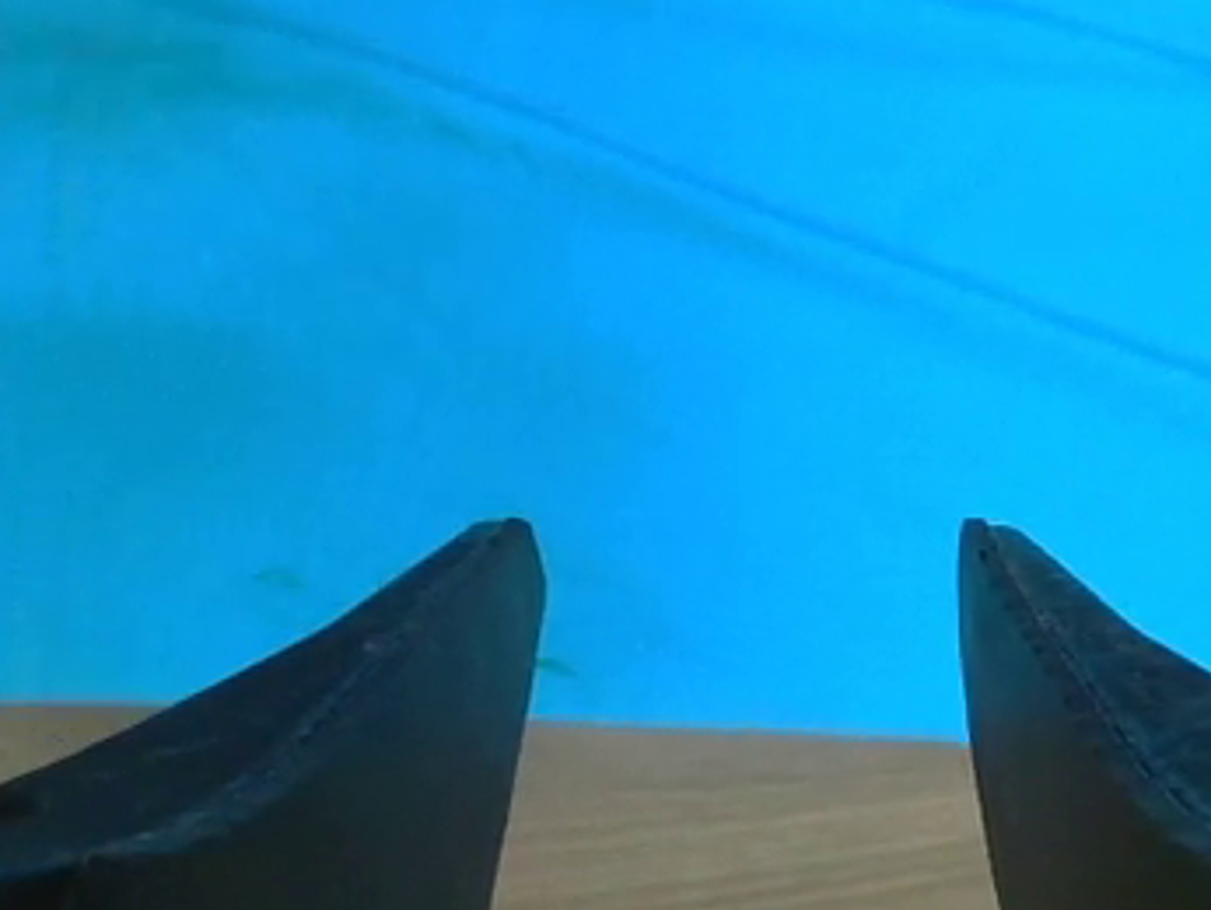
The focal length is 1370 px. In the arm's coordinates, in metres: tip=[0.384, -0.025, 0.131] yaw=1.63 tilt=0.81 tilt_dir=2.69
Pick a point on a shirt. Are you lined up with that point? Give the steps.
Shirt: at (726, 134)
Spot straight below the gripper: (484, 373)
Error right in the picture ≈ 0.049 m
Error up in the picture ≈ 0.042 m
Picture right, in the arm's axes = (cos(yaw), sin(yaw)) = (cos(1.63), sin(1.63)) = (-0.059, 0.998)
Picture up, in the arm's axes = (-sin(yaw), cos(yaw)) = (-0.998, -0.059)
Move = error right · picture right + error up · picture up = 0.049 · (-0.059, 0.998) + 0.042 · (-0.998, -0.059) = (-0.045, 0.046) m
New position = tip + move = (0.384, -0.025) + (-0.045, 0.046) = (0.339, 0.021) m
Distance to move = √((-0.045)² + 0.046²) = 0.064 m
Lined up (within 0.02 m)? 0.064 ≥ 0.02, so no
